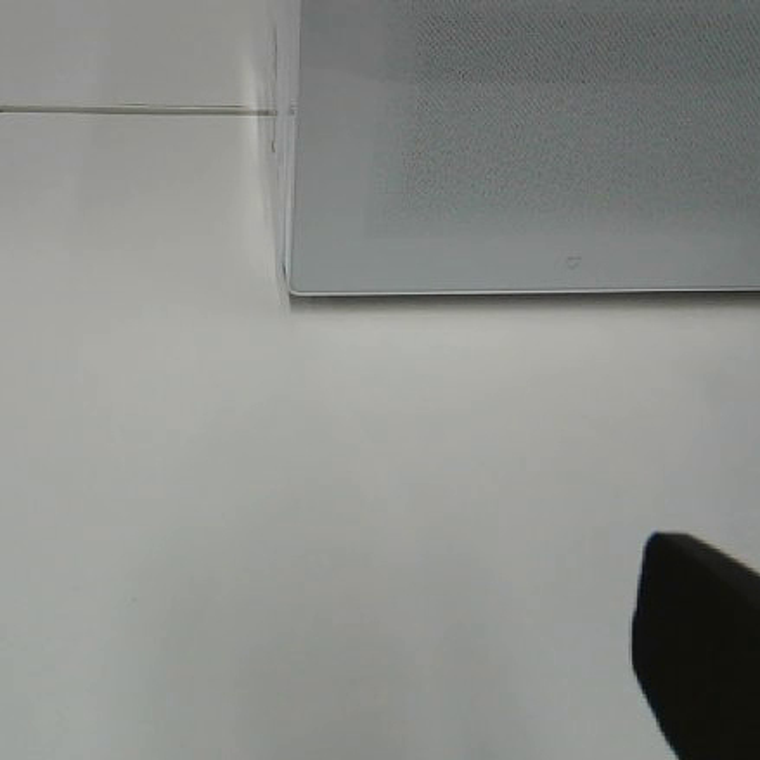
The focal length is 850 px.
**Question:** Should the end effector go left or right so it's aligned with the microwave at (566, 139)?
**Answer:** right

**Question:** What distance separates the microwave at (566, 139) from the camera? I need it in centimeters. Just the number.
**Answer:** 44.9

